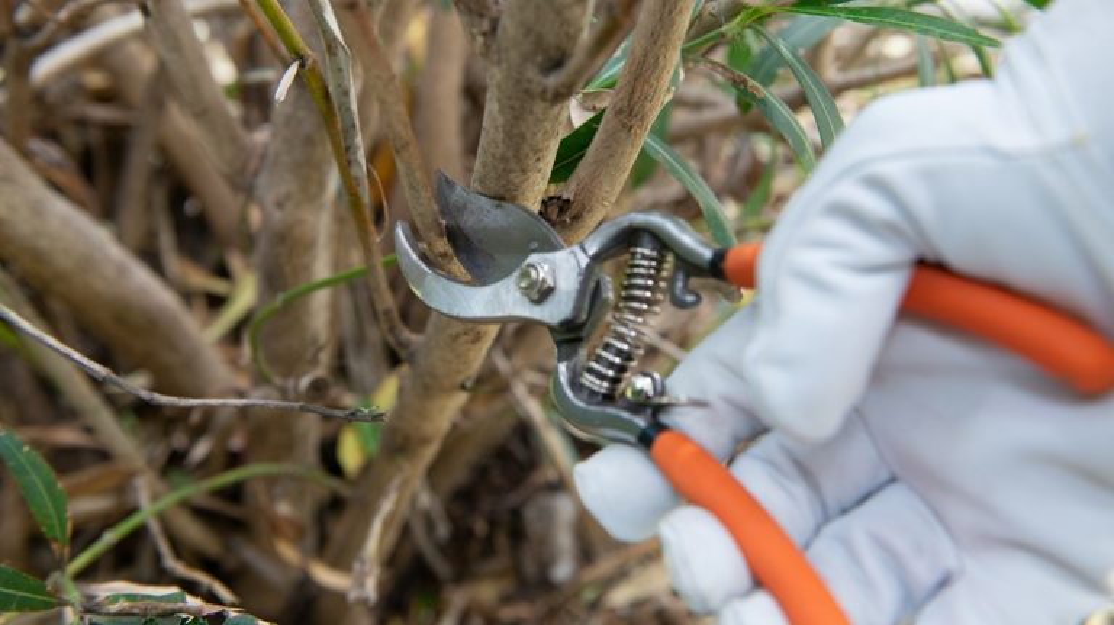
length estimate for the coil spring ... 4 cm
